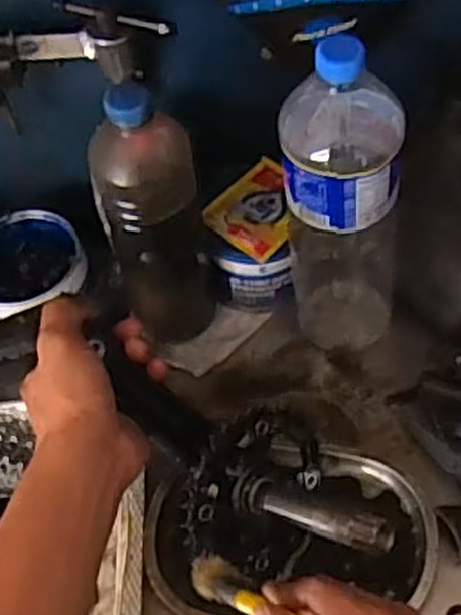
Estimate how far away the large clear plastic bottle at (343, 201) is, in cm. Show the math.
Edges: (341, 33), (341, 349)
Real size ≈ 24.9 cm
Size in the image = 349 - 33 = 316 px
Focal length ≈ 780 px
Depth = focal length · real size / size in the image = 780 · 24.9 / 316 = 61.5 cm
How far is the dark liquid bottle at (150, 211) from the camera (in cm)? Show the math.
Edges: (126, 80), (169, 342)
Real size ≈ 21.3 cm
Size in the image = √((169 - 126)² + (342 - 80)²) = 266 px
Depth = focal length · real size / size in the image = 780 · 21.3 / 266 = 62.5 cm
